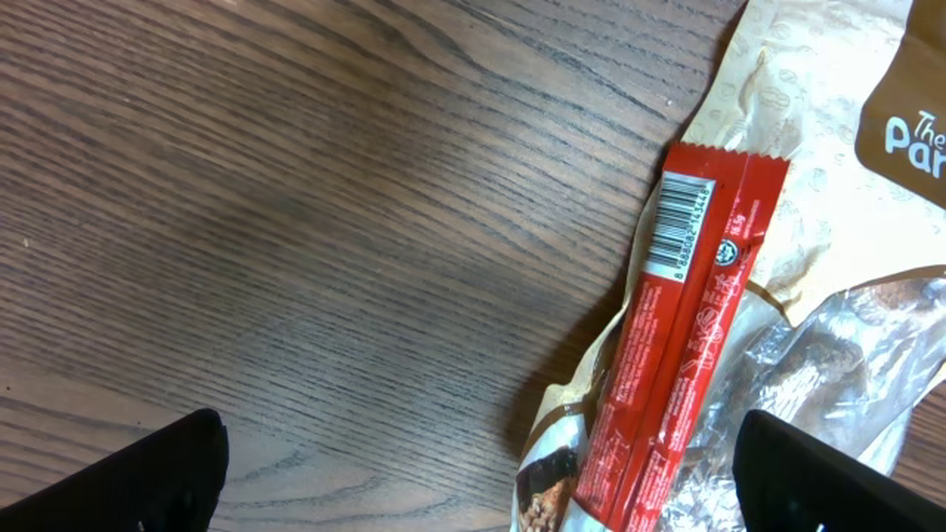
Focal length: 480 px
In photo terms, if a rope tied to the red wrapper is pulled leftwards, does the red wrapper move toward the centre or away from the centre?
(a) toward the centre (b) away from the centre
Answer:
a
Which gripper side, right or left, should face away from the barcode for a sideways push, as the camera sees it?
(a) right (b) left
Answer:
b
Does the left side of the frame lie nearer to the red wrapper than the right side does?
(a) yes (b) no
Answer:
b
